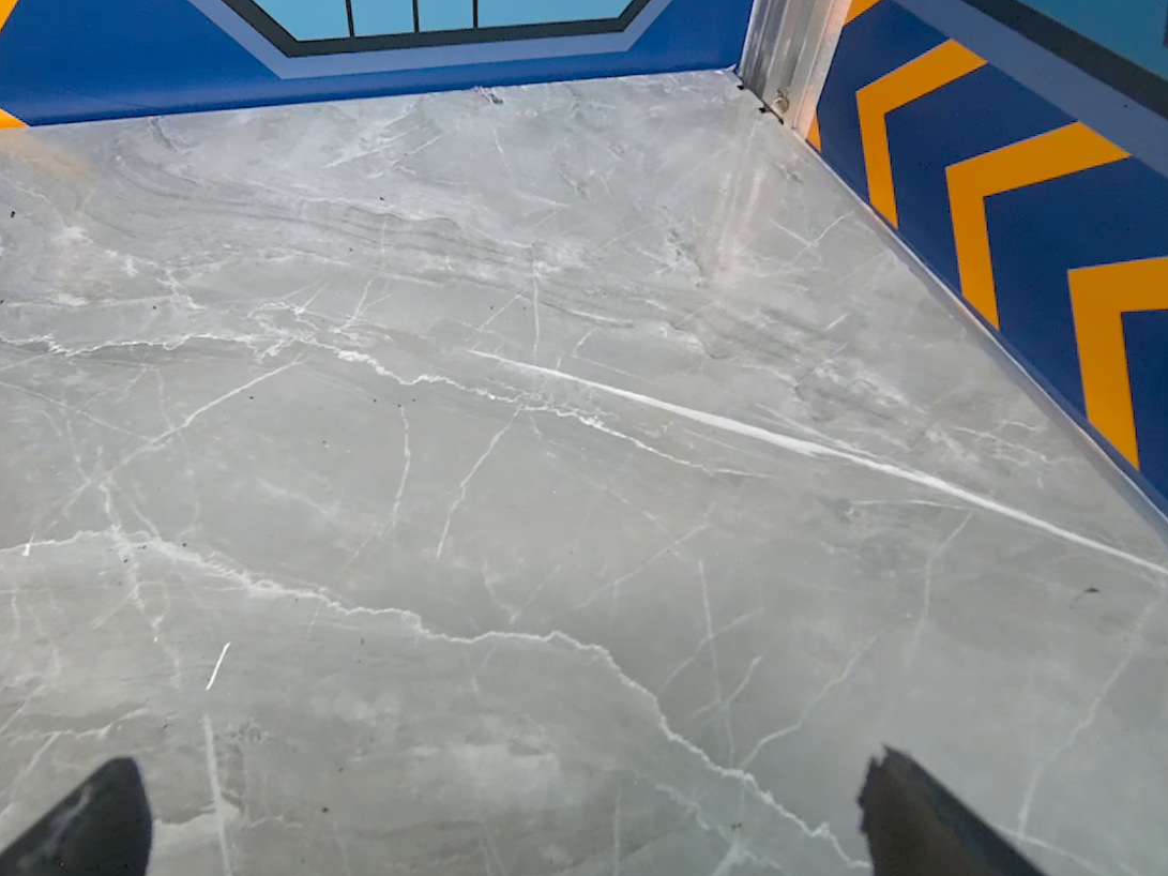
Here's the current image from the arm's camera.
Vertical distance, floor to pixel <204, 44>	16 millimetres
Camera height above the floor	183 millimetres
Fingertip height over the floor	80 millimetres
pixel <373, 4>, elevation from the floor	31 millimetres
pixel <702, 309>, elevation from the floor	0 millimetres
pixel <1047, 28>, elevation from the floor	69 millimetres
